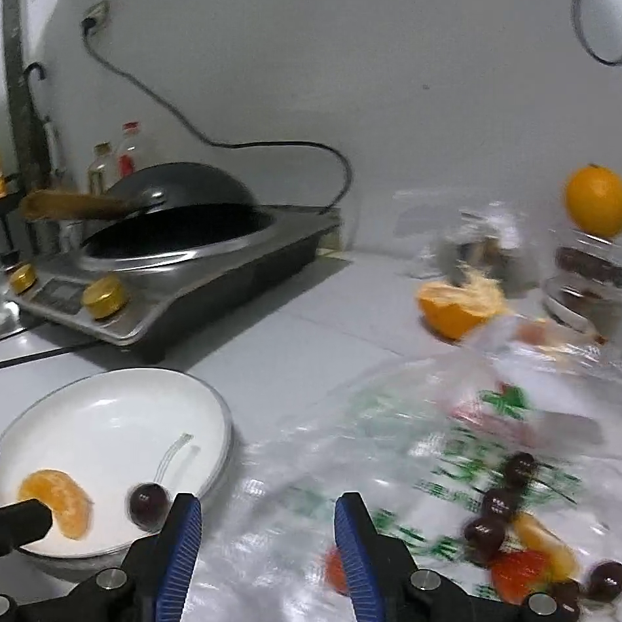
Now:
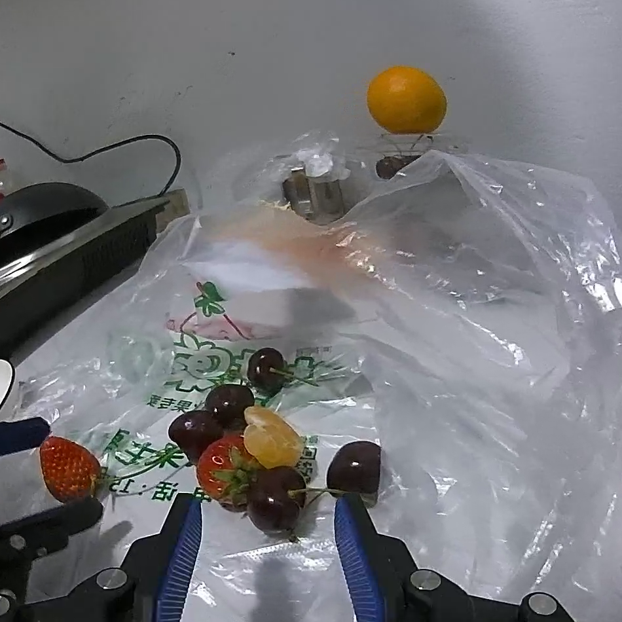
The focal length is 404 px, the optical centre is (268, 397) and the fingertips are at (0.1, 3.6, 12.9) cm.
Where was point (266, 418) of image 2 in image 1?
[548, 531]
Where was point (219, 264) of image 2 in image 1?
[525, 372]
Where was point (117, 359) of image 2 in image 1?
[364, 421]
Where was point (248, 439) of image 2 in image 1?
[551, 555]
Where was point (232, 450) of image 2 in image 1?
[541, 564]
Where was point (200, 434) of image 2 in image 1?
[495, 539]
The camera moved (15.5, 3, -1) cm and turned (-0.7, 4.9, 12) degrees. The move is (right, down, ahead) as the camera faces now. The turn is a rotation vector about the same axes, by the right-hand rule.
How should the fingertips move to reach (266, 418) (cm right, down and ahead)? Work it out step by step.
In image 1: (548, 531)
Lens distortion: too large to triangulate
Depth: about 20.2 cm
Right of the camera = (x - centre x) * depth / focal length = (266 - 268) * 20.2 / 404 = -0.1 cm
Down from the camera = (y - centre y) * depth / focal length = (418 - 397) * 20.2 / 404 = 1.1 cm
From the fingertips = (right, down, depth) - fingertips = (-0.1, 1.1, 20.2) - (0.1, 3.6, 12.9) = (-0.2, -2.5, 7.3) cm
Between the fingers? no
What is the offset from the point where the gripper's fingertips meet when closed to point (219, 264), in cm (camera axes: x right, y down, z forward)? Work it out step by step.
In image 1: (525, 372)
Lens distortion: too large to triangulate
Depth: about 22.4 cm
Right of the camera: about -2.9 cm
Down from the camera: about -7.7 cm
From the fingertips = (right, down, depth) - fingertips = (-2.9, -7.7, 22.4) - (0.1, 3.6, 12.9) = (-3.0, -11.3, 9.5) cm
Between the fingers? no
